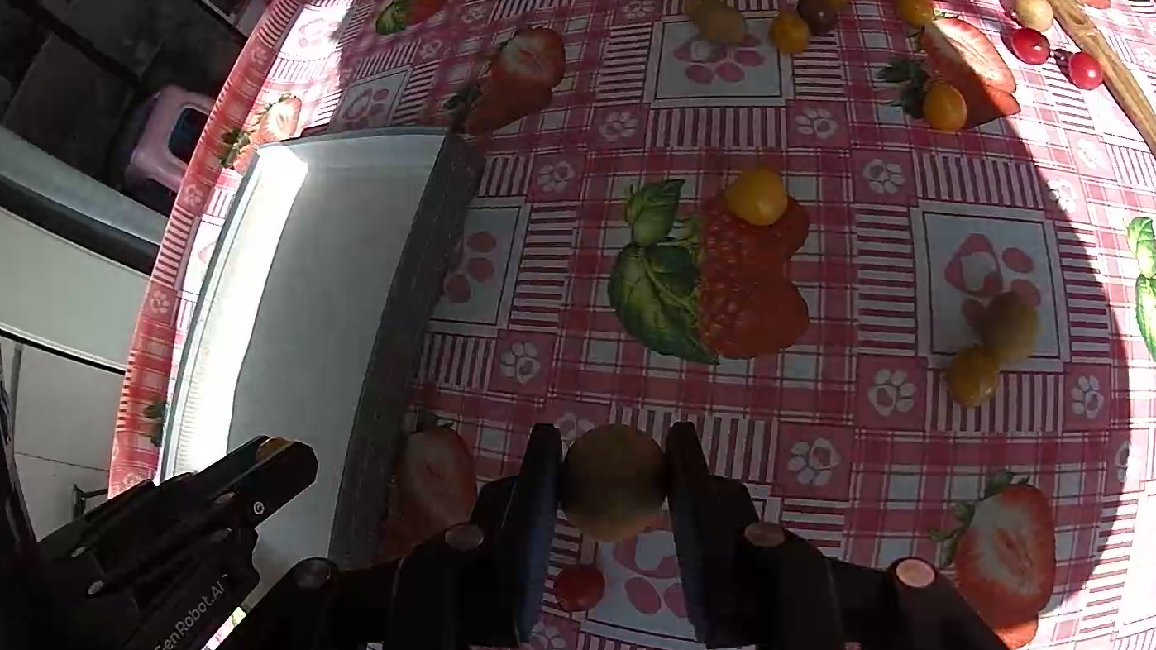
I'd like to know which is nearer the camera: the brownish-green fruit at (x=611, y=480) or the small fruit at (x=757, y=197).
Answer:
the brownish-green fruit
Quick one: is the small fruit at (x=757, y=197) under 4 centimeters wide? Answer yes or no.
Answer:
yes
